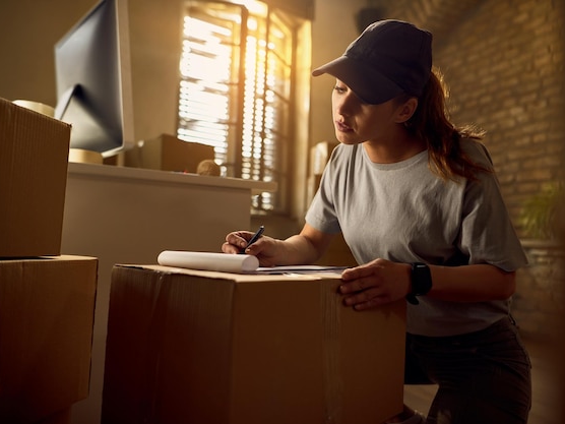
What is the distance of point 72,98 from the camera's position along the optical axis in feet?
5.07

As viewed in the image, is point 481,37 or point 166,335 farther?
point 481,37

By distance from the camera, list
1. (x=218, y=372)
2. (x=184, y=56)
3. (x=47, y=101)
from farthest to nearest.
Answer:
(x=184, y=56) > (x=47, y=101) > (x=218, y=372)

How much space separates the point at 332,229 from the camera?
119 cm

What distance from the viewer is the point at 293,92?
3466 millimetres

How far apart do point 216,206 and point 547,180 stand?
3.43 meters

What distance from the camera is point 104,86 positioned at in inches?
53.3

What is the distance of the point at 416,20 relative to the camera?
13.5 ft

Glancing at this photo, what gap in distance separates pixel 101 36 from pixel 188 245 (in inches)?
27.5

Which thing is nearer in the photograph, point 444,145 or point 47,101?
point 444,145

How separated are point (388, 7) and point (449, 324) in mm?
3637

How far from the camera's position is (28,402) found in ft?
2.33

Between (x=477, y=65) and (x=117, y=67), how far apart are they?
3.87 m

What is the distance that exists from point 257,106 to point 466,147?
2.32 m

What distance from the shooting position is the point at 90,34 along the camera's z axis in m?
1.47

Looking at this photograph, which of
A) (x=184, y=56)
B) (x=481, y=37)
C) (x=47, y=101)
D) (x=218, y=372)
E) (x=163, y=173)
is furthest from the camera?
(x=481, y=37)

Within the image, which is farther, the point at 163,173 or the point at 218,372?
the point at 163,173

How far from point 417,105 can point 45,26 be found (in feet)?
6.82

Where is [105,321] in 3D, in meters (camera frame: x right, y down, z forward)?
(-0.41, 0.25, 1.08)

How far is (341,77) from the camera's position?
94cm

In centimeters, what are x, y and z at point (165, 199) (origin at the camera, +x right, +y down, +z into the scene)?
(-30, -3, 119)

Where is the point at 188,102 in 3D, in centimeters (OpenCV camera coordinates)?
(-58, -67, 288)

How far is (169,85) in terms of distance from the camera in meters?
2.75
